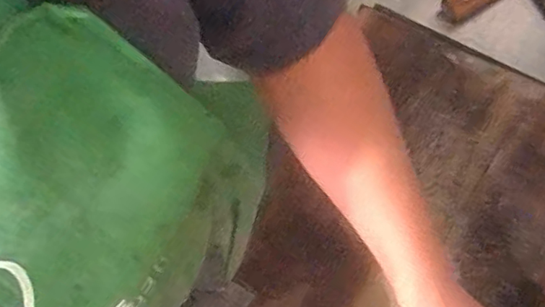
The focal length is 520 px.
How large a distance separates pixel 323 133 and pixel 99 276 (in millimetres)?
169

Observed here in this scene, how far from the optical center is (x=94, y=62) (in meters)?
0.21

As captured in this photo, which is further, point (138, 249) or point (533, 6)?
point (533, 6)

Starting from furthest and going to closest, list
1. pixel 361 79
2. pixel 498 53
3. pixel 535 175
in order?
pixel 498 53
pixel 535 175
pixel 361 79

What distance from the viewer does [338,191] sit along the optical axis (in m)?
0.38

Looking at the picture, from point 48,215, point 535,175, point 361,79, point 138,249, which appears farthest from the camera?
point 535,175

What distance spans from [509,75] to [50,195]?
1.499ft

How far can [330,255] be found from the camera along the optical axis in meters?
0.50

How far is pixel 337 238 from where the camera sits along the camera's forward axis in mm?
496

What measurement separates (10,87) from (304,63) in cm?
19.7

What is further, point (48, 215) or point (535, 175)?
point (535, 175)

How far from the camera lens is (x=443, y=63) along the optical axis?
518 mm

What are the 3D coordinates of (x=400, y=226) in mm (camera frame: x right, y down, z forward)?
(93, 52, 357)

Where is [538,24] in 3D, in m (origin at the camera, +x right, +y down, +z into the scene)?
(0.313, -0.151, 0.559)

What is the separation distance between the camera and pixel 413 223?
1.163 ft

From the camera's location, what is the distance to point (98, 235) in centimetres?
26.1

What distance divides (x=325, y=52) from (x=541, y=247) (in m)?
0.30

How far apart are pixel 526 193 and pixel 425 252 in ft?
0.66

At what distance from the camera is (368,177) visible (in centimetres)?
36.0

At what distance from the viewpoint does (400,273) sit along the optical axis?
14.21 inches

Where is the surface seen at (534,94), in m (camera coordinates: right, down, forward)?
(0.279, -0.063, 0.508)

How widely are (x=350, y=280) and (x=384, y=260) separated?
0.13 m

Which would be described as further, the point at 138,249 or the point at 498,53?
the point at 498,53
